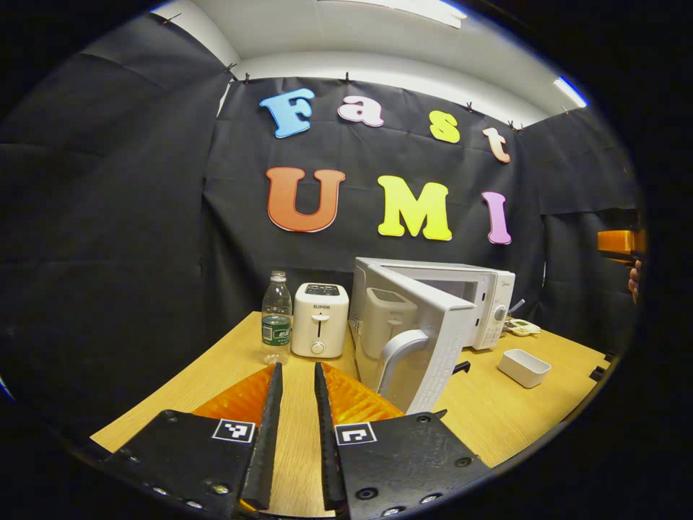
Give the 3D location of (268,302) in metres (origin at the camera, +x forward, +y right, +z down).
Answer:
(0.416, -0.148, 0.093)

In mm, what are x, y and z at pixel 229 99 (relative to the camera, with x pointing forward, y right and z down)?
(750, -514, -905)

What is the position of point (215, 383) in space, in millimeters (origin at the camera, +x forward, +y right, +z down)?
(298, -216, 246)

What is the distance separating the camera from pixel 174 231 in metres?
0.61

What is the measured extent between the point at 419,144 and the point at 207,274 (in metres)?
1.14

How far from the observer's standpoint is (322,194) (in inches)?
34.31

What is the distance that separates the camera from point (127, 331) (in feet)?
1.40

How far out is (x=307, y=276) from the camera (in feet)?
2.83

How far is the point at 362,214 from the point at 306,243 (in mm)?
256

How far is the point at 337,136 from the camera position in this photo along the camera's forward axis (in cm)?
88.9

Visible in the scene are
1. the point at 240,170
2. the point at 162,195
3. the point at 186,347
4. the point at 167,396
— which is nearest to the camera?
the point at 167,396

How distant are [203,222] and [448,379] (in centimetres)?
89.9

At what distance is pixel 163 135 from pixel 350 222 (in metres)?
0.81

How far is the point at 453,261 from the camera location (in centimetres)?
93.3

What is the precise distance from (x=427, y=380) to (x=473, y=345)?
47.2 centimetres

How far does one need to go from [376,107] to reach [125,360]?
1592 millimetres

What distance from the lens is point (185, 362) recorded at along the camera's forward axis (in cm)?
64.6

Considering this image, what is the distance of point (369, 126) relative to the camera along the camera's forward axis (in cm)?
91.0

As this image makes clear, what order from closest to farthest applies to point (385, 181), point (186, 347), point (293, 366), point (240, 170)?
point (293, 366) < point (186, 347) < point (240, 170) < point (385, 181)

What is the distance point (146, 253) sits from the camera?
51.0cm

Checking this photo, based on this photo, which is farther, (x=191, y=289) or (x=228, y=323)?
(x=228, y=323)

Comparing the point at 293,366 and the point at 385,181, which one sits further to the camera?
the point at 385,181

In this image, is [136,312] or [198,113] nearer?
[136,312]
